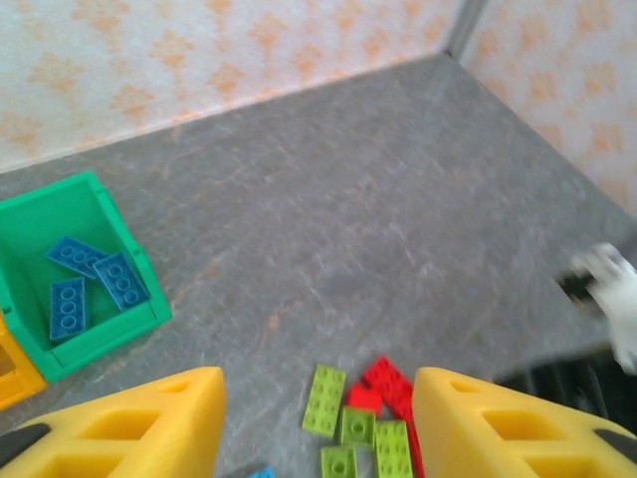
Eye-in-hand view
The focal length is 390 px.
- By how much should the gripper move forward to bring its tips level with the green bin near x=40, y=213? (in cm) No need to be exact. Answer in JSON.
- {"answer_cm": 31}
- Quick one: lateral offset from the jaws to the green bin near x=40, y=213? (in cm) No need to be exact. Answer in JSON. Use signs: + is right.
- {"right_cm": -30}
